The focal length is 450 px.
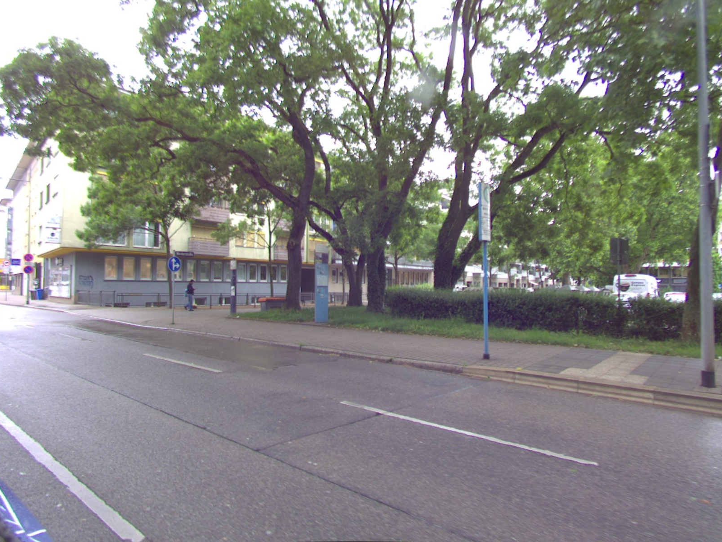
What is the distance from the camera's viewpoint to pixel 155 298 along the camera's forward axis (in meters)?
35.8

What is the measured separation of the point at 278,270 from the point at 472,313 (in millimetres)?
33181

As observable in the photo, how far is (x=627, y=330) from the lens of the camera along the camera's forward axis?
1241 centimetres

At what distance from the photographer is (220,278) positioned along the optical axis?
4070 cm

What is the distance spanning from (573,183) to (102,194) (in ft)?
77.9

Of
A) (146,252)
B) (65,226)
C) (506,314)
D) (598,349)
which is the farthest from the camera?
(146,252)

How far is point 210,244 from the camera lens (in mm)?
37868

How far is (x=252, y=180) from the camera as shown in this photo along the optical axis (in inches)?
945

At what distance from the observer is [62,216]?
30042mm

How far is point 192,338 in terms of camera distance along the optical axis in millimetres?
13870

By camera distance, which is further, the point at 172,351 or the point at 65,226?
the point at 65,226

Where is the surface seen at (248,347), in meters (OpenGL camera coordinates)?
(-2.92, -1.93, -11.69)

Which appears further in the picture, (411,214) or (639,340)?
(411,214)

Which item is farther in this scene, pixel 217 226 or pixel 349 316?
pixel 217 226

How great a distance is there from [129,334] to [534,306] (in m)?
12.7

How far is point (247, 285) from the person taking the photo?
42746mm

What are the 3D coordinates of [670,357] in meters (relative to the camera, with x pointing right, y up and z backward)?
(5.97, -1.63, -8.75)

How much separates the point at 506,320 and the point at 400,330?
11.1 feet

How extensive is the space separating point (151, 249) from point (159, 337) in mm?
23420

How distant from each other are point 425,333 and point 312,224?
35.9ft

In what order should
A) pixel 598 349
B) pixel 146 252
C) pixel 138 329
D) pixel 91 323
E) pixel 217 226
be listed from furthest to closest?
1. pixel 217 226
2. pixel 146 252
3. pixel 91 323
4. pixel 138 329
5. pixel 598 349

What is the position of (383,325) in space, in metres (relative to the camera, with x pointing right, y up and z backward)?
(0.72, -1.68, -14.38)

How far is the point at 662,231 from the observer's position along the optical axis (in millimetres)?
50317
